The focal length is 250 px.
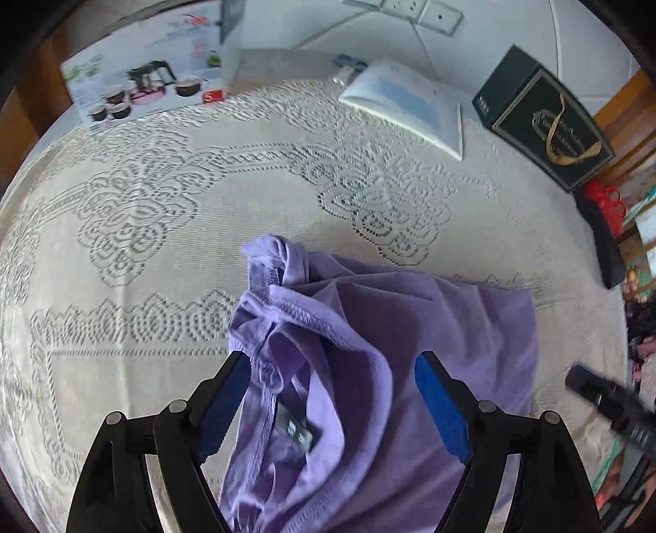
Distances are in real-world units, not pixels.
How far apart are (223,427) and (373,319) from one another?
0.131 m

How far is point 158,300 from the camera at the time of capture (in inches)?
6.36

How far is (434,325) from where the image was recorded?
0.194 metres

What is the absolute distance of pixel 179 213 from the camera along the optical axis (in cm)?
18.4

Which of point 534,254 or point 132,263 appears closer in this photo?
point 132,263

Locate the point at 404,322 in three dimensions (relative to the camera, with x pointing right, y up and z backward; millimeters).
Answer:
(56, -30, -188)

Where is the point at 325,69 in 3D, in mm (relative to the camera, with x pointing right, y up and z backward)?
(-10, 342, -294)

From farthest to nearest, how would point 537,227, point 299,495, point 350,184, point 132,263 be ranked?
point 537,227 → point 350,184 → point 132,263 → point 299,495

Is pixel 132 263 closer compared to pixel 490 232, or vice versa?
pixel 132 263

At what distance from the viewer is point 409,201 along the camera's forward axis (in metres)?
0.237

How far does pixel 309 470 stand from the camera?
137 mm

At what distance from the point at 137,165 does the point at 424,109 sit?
0.381 metres

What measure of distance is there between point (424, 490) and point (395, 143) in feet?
1.199

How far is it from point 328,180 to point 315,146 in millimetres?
49

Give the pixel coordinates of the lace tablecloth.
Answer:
[144,246]

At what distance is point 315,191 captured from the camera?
21.6cm

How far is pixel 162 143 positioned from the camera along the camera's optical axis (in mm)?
199

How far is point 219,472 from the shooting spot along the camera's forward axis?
0.135 metres
